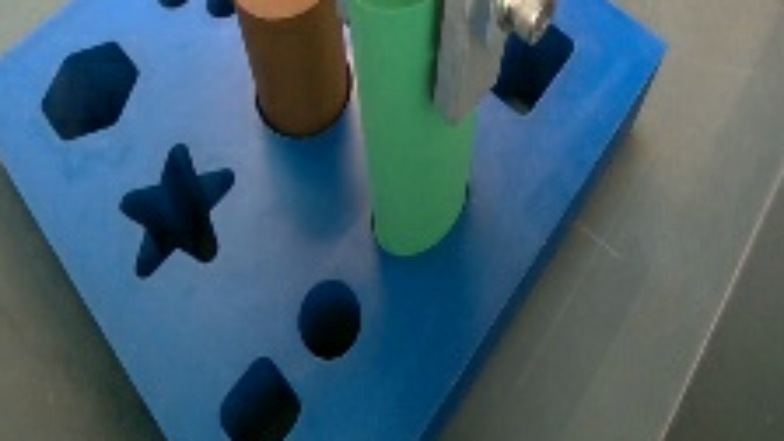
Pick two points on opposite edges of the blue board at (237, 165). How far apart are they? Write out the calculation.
Physical size ≈ 23.5 cm
Edges: (36, 33), (495, 335)
Size in pixels = √((495 - 36)² + (335 - 33)²) = 549 px
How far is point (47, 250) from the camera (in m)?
0.25
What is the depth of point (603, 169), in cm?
26.2
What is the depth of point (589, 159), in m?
0.22
